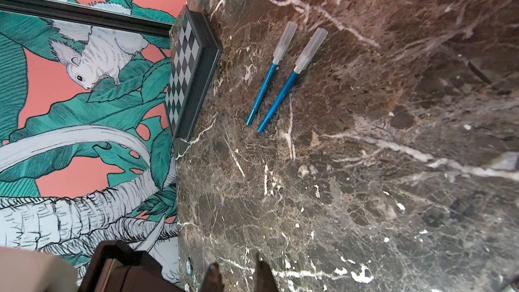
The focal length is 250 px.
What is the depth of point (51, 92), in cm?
62.8
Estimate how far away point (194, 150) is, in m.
0.570
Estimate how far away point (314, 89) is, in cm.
26.0
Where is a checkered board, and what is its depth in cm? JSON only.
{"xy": [197, 51], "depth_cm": 44.3}
